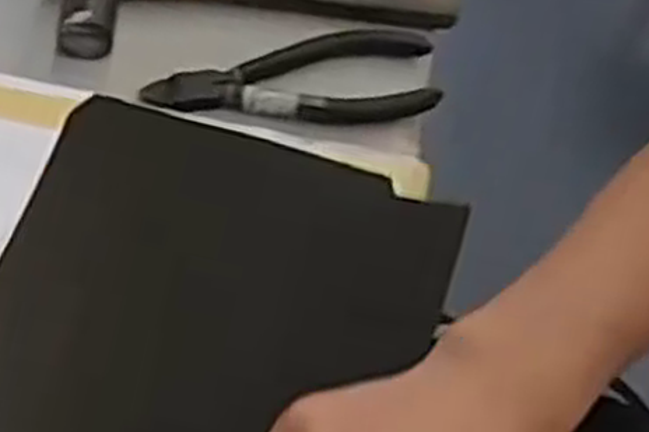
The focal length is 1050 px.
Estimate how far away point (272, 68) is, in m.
0.535
